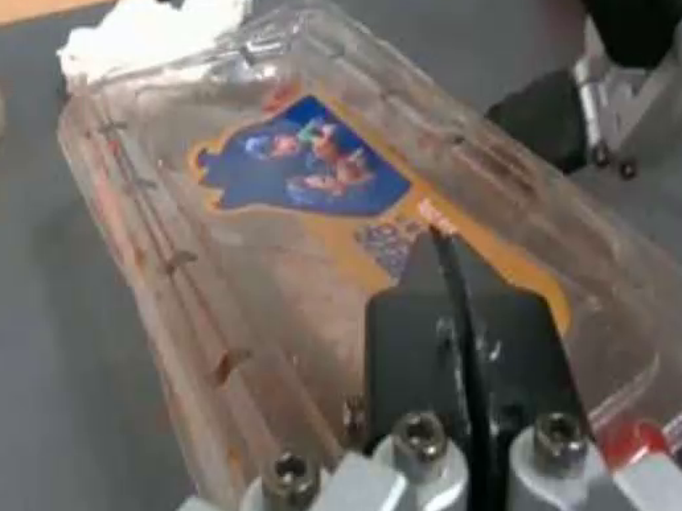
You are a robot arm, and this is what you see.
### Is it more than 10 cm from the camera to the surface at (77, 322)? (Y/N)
Y

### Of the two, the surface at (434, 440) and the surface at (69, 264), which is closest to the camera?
the surface at (434, 440)

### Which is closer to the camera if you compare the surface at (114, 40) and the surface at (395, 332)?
the surface at (395, 332)

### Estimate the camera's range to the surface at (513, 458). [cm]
~9 cm

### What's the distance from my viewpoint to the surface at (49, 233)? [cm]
~23 cm

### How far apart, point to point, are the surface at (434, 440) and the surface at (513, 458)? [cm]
~1 cm

